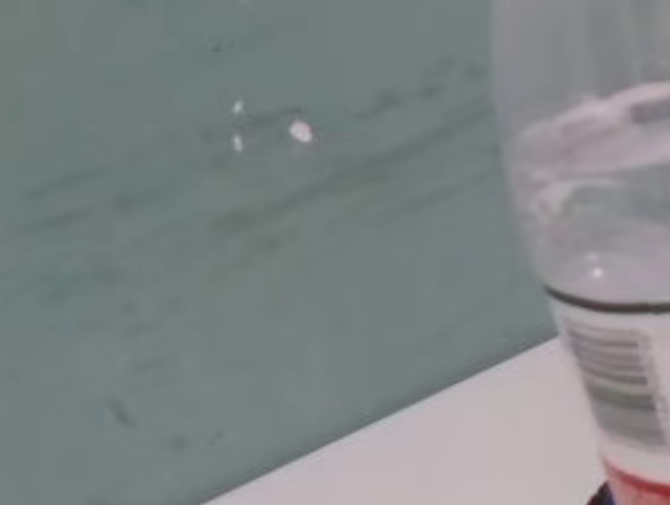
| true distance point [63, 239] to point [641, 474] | 288 mm |
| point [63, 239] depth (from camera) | 495 mm |
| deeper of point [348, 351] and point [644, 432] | Point [348, 351] |
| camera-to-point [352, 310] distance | 548 mm |
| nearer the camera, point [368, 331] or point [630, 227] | Point [630, 227] |
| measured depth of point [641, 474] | 258 mm |
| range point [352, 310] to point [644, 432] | 299 mm |
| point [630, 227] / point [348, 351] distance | 316 mm |
